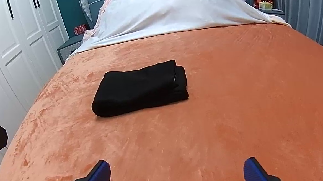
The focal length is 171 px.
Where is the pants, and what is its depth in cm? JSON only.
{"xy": [141, 93], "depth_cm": 47.6}
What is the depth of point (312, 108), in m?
0.386
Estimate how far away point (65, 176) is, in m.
0.337
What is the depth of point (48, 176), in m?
0.337
